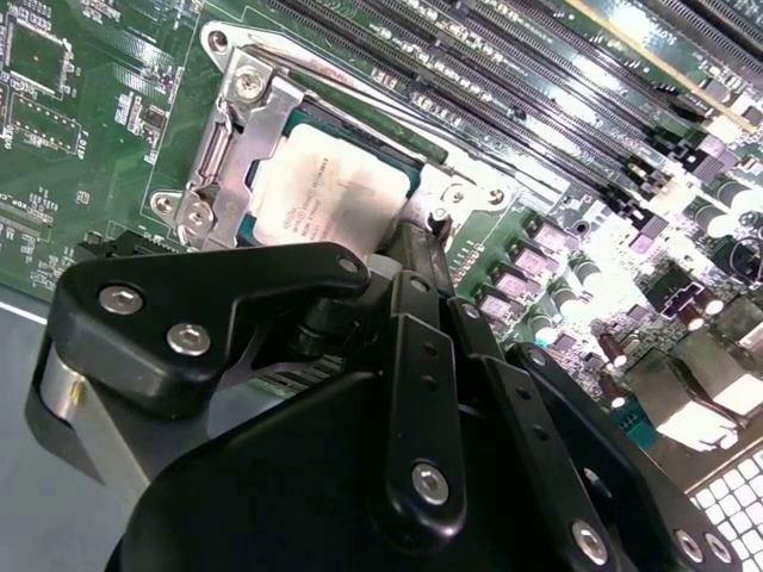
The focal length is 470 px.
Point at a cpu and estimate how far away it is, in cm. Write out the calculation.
Pixel: (328, 197)
Edges: (259, 172), (386, 229)
Span in the image = sqrt((386 - 259)^2 + (229 - 172)^2) = 139 px
True span: about 4.4 cm
Depth = focal length * true span / span in the image = 470 * 4.4 / 139 = 14.9 cm
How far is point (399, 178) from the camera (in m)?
0.146
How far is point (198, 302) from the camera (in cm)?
8.1
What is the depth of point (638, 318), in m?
0.179
